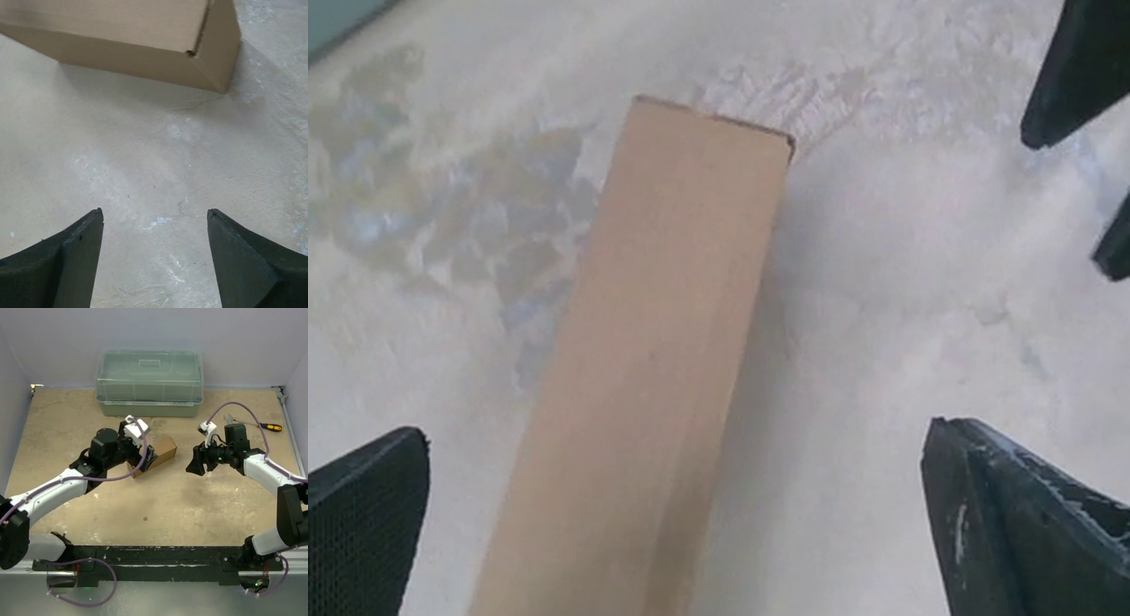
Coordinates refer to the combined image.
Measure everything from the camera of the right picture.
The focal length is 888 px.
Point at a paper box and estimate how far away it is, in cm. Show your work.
Location: (643, 450)
Edge pixels: (532, 418), (719, 467)
Size in pixels = sqrt((719 - 532)**2 + (467 - 418)**2) = 193 px
Actual size ~ 4.9 cm
Distance = focal length * actual size / size in pixels = 888 * 4.9 / 193 = 22.5 cm
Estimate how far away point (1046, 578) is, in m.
0.10
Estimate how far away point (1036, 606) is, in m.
0.10
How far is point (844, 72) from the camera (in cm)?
39.0
